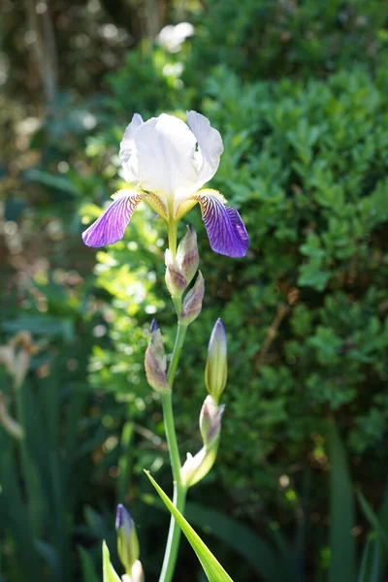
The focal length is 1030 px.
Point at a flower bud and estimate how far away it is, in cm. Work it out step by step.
Pixel: (210, 444)
Opposite edges: (191, 486), (215, 403)
Apparent size = √((215 - 191)² + (486 - 403)²) = 86 px
Real size ≈ 5.6 cm
Distance = focal length × real size / apparent size = 1030 × 5.6 / 86 = 67.1 cm
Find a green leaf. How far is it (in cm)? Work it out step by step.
Pixel: (194, 540)
Opposite edges: (145, 471), (223, 581)
Apparent size = √((223 - 145)² + (581 - 471)²) = 135 px
Real size ≈ 8.2 cm
Distance = focal length × real size / apparent size = 1030 × 8.2 / 135 = 62.6 cm
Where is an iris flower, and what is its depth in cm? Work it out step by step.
Pixel: (172, 181)
Opposite edges: (121, 143), (247, 242)
Apparent size = √((247 - 121)² + (242 - 143)²) = 160 px
Real size ≈ 9.7 cm
Distance = focal length × real size / apparent size = 1030 × 9.7 / 160 = 62.4 cm
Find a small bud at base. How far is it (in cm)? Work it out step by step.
Pixel: (126, 539)
Opposite edges: (120, 504), (131, 578)
Apparent size = √((131 - 120)² + (578 - 504)²) = 75 px
Real size ≈ 4.9 cm
Distance = focal length × real size / apparent size = 1030 × 4.9 / 75 = 67.3 cm
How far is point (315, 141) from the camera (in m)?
0.871
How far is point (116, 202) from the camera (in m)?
0.631
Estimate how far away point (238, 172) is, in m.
0.858
